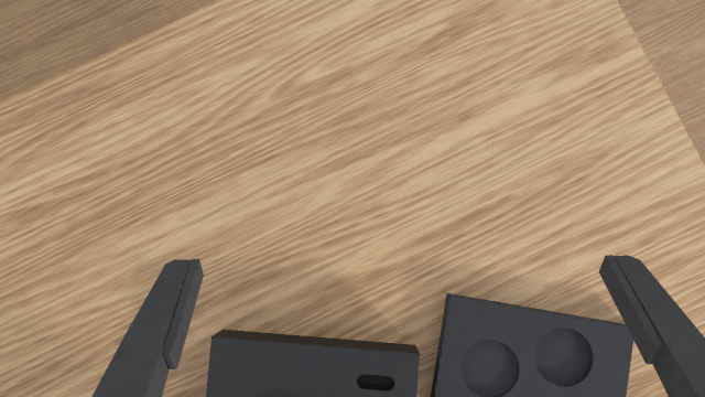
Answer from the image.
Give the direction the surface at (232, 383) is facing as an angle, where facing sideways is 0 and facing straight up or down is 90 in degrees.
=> 90 degrees
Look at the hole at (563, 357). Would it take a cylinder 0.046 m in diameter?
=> no
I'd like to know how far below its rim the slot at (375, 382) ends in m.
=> 0.012 m
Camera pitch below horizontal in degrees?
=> 86 degrees
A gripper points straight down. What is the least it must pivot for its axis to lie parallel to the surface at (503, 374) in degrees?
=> 90 degrees
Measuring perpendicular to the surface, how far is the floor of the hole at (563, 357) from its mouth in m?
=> 0.005 m
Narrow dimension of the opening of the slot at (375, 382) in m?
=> 0.008 m
